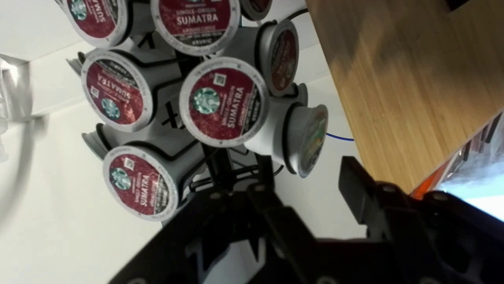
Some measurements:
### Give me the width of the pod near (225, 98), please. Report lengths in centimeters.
5.0

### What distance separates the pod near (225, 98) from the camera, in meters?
0.164

